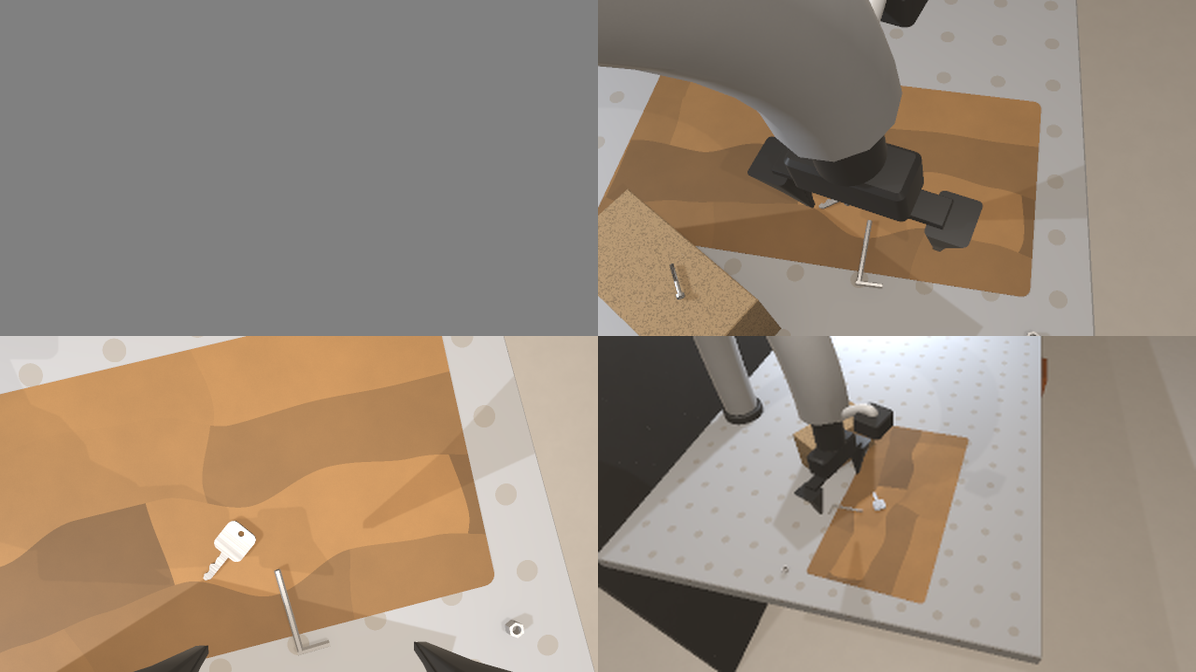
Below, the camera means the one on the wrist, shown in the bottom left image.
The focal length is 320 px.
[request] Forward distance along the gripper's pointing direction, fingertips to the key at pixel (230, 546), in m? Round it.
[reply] about 0.05 m
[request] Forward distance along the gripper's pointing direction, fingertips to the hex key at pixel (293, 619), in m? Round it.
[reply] about 0.05 m
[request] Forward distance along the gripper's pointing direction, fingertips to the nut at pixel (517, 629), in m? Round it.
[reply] about 0.06 m
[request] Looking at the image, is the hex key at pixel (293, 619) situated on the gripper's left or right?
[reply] left
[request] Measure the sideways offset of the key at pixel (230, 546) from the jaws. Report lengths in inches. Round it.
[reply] left 2 in
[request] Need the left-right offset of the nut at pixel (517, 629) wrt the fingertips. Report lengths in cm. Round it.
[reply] right 14 cm
